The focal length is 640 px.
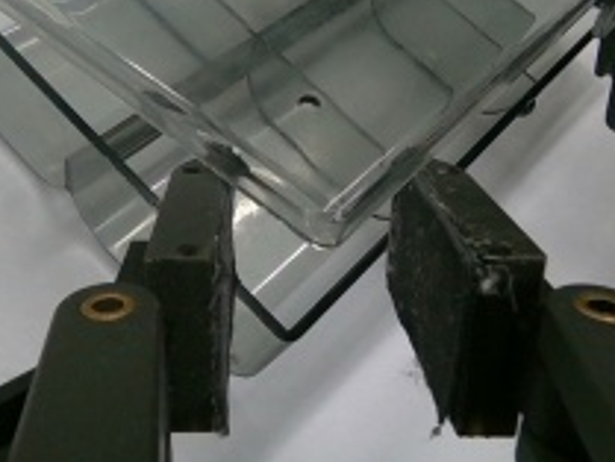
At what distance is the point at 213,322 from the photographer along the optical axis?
0.258 ft

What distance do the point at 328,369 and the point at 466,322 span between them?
95 millimetres

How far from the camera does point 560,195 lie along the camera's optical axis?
0.209m

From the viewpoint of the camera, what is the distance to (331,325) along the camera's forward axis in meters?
0.165

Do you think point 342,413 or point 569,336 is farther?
point 342,413

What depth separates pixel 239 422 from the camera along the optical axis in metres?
0.147

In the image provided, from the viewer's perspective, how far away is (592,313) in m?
0.063

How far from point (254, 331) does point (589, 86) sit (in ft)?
0.583

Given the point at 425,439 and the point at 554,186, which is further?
the point at 554,186

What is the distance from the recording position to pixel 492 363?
7.0cm

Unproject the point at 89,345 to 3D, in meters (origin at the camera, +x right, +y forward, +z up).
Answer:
(-0.023, 0.065, -0.012)

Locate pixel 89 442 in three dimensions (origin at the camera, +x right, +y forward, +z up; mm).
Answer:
(-18, 53, -18)

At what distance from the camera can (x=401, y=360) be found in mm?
167

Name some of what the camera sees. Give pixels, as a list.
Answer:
- clear box (245,7)

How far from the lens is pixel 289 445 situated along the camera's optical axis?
0.487 feet

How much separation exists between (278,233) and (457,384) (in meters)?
0.102

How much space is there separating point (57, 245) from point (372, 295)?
81 millimetres

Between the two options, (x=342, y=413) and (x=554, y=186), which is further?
(x=554, y=186)
